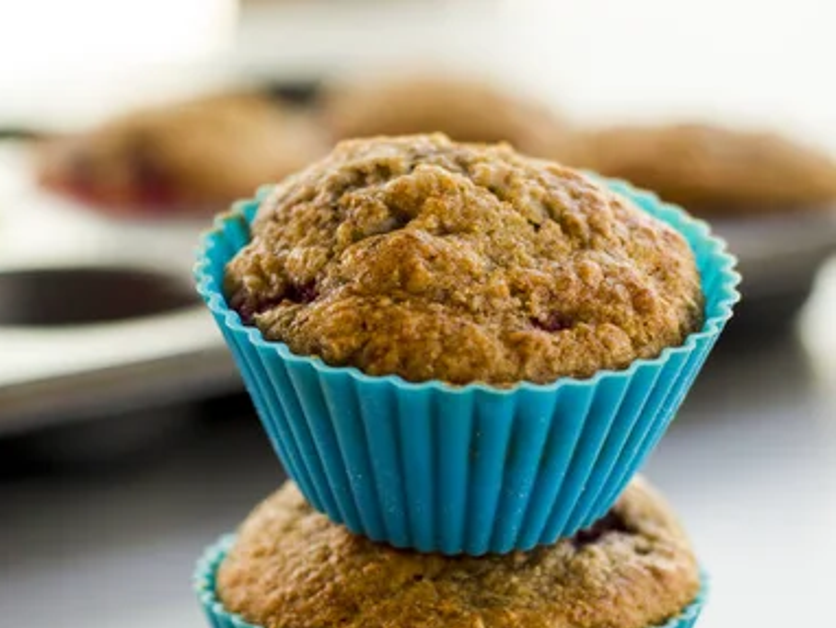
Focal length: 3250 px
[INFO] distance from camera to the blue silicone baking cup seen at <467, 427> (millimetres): 418
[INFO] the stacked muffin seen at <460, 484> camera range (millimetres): 426
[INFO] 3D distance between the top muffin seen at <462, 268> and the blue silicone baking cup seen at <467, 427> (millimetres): 21
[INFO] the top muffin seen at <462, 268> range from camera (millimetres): 423
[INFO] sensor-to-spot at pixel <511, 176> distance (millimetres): 435
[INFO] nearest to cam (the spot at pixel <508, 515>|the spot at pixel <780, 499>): spot at pixel <508, 515>
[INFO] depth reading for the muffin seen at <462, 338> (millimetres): 417
